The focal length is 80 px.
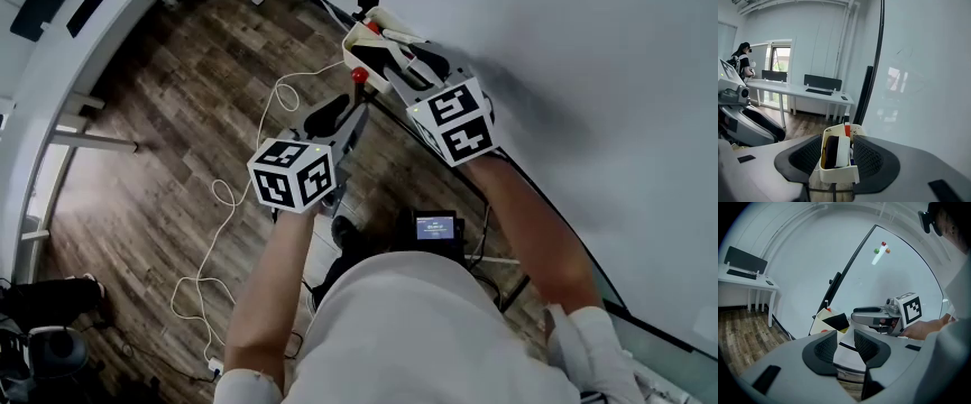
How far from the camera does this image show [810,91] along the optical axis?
132.5cm

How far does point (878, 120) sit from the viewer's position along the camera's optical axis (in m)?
0.150

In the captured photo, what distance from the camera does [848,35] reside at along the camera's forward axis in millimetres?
1424

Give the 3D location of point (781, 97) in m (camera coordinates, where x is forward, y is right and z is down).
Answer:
(1.094, -1.046, -0.045)

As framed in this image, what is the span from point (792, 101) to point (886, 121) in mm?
2055

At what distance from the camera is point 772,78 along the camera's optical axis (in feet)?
4.682

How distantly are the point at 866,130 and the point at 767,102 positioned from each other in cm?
281.7

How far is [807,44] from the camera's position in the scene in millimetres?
1385

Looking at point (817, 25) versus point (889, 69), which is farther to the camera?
point (817, 25)

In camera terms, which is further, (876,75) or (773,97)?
(773,97)

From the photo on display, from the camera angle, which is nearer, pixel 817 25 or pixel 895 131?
pixel 895 131

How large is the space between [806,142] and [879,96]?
0.492 feet

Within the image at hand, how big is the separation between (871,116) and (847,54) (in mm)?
1721

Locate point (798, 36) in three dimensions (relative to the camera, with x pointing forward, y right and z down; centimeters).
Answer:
(128.5, -102.4, -144.0)

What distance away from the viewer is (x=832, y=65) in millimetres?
1617

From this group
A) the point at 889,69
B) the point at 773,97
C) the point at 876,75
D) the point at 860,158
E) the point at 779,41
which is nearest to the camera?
the point at 860,158

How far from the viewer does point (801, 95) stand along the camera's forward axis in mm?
1113

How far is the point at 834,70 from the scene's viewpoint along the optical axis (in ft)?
5.422

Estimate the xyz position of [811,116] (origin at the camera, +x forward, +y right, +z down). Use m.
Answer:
(1.866, -0.821, 0.408)

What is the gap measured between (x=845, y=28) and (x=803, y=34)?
0.963m

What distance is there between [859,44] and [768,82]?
223.1cm

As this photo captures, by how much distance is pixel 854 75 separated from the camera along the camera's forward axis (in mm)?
1726

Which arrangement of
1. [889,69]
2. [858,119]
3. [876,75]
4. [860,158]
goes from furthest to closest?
[858,119] → [876,75] → [889,69] → [860,158]
